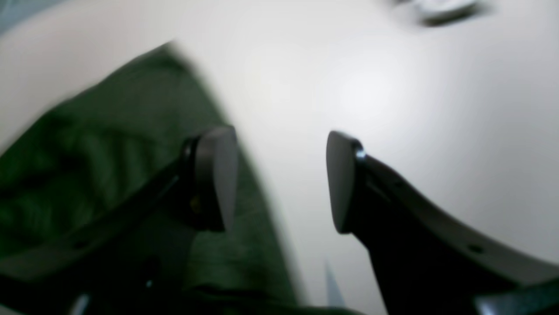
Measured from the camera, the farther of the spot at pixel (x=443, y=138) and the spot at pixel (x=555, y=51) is the spot at pixel (x=555, y=51).
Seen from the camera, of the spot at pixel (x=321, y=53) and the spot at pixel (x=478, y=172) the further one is the spot at pixel (x=321, y=53).
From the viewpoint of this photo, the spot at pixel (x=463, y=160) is 241 millimetres away.
